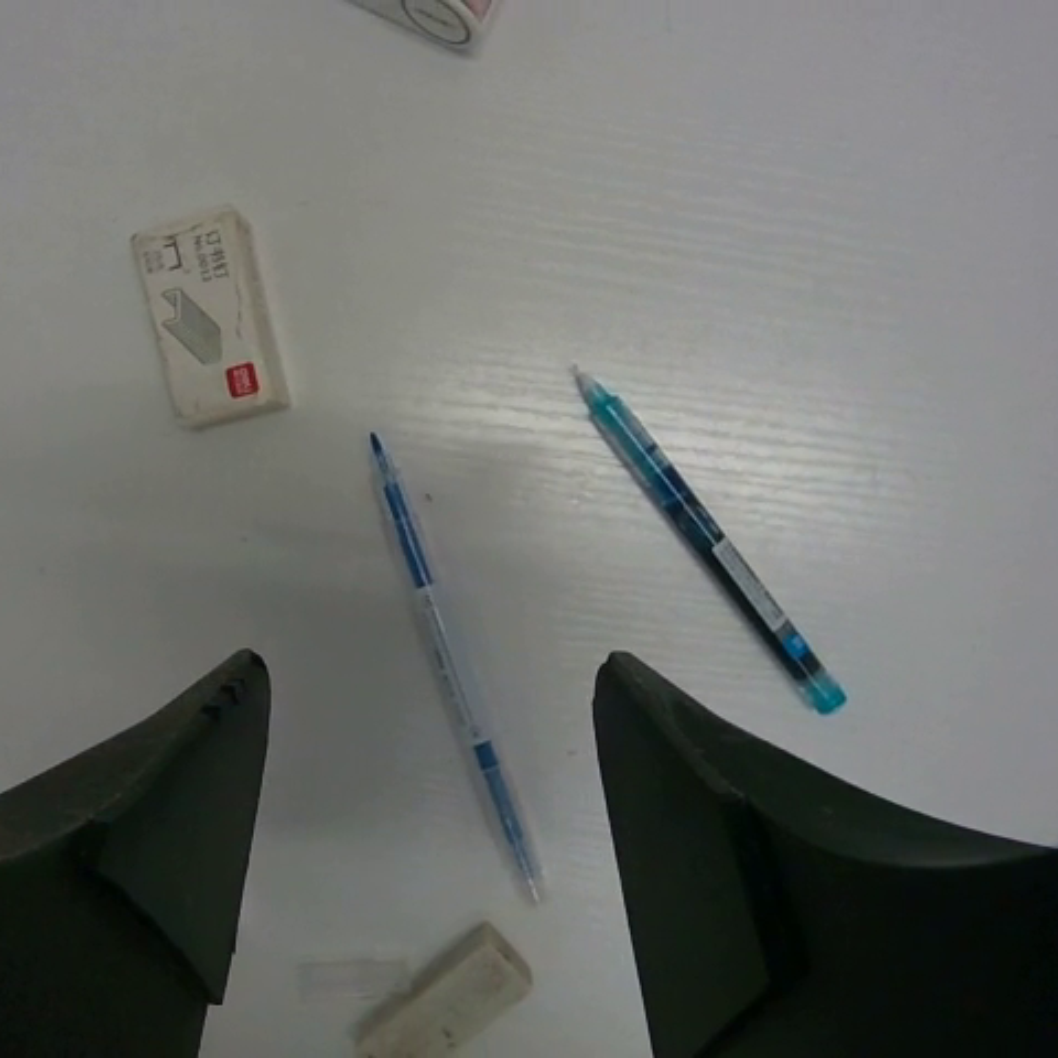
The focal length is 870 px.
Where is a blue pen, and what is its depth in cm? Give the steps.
Location: (622, 430)
Endpoints: (573, 367), (837, 709)
Apparent size = √((837 - 573)² + (709 - 367)²) = 432 px
Physical size ≈ 12.2 cm
Depth = focal length · physical size / apparent size = 870 · 12.2 / 432 = 24.6 cm
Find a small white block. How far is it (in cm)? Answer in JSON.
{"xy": [481, 975], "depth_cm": 25.5}
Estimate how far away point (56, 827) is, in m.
0.075
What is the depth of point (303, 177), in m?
0.245
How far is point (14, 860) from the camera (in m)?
0.063
